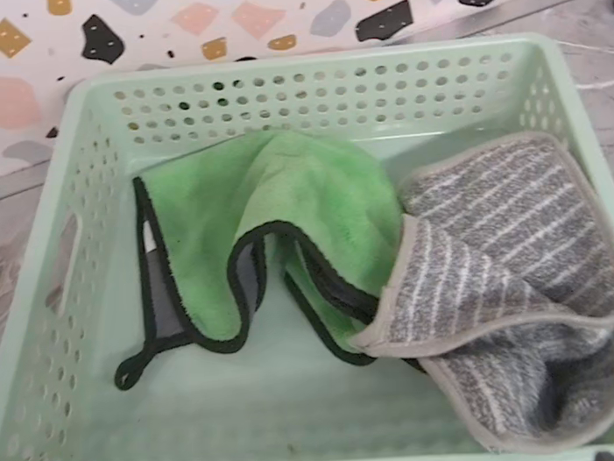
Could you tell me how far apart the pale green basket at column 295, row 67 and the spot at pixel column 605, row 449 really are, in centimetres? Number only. 26.8
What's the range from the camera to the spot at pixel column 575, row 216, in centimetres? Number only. 33.7
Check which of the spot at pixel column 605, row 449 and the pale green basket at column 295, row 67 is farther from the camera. pale green basket at column 295, row 67
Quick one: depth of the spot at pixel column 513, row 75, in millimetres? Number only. 403
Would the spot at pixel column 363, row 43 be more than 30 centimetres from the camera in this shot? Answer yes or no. yes
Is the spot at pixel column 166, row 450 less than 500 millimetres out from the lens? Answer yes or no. yes
